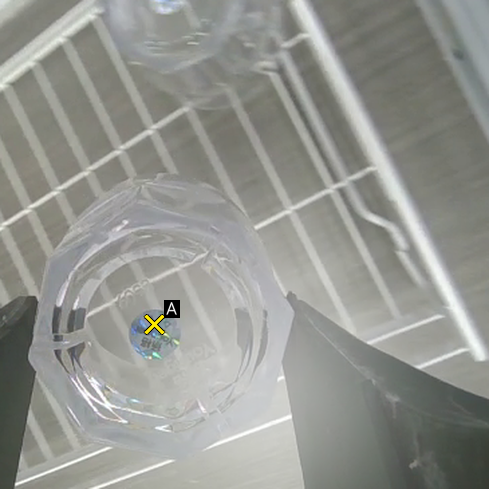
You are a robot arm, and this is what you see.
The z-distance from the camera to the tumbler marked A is five inches.
